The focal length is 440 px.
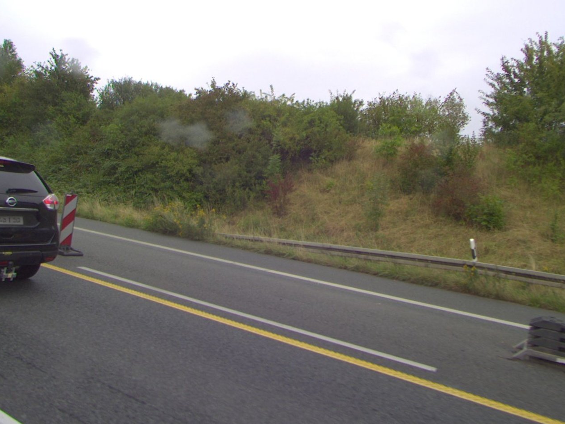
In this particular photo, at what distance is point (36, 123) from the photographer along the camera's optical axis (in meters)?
33.1

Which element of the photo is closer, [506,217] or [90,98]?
[506,217]

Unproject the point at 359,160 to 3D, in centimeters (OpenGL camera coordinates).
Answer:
(396, 258, -2303)

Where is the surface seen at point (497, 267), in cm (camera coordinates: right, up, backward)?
(533, -133, -1115)

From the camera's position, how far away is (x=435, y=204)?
1794cm

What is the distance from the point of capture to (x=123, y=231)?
48.6ft

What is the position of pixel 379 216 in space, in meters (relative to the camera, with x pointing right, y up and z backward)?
(3.71, -0.16, -17.12)

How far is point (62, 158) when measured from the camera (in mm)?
26423

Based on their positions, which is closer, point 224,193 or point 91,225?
point 91,225

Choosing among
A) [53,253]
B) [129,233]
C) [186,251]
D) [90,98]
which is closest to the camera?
[53,253]

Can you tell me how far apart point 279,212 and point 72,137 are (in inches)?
718

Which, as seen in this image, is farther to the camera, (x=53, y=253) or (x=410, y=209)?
(x=410, y=209)

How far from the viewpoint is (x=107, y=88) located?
109 feet

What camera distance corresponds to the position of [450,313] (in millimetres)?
8032

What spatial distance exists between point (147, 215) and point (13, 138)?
19.1 meters

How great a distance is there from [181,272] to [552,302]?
325 inches

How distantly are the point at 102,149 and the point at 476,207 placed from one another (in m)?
20.3

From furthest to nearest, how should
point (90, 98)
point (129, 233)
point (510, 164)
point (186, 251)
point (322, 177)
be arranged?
1. point (90, 98)
2. point (322, 177)
3. point (510, 164)
4. point (129, 233)
5. point (186, 251)

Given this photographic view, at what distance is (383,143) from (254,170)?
6.27m

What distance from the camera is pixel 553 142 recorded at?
1857 cm

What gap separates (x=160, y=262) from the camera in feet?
30.8

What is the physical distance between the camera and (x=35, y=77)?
105 ft

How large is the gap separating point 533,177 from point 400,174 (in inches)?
209
